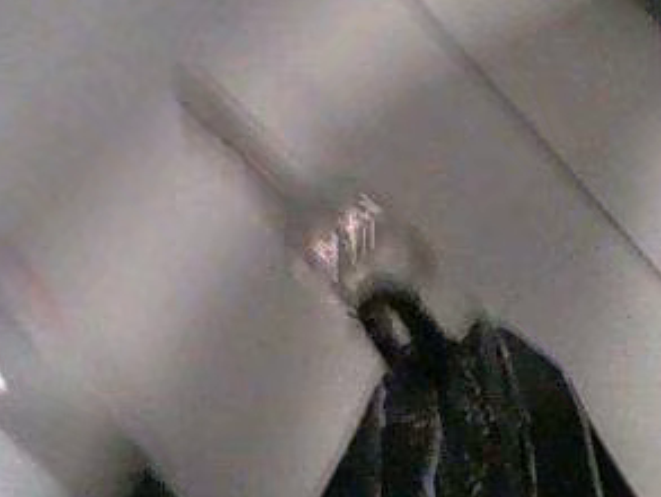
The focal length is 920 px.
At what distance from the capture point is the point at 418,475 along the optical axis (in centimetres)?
8.7

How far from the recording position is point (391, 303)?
10.7cm

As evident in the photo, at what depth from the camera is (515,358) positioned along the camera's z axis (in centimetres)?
9.8

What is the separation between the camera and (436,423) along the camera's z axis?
0.092 metres
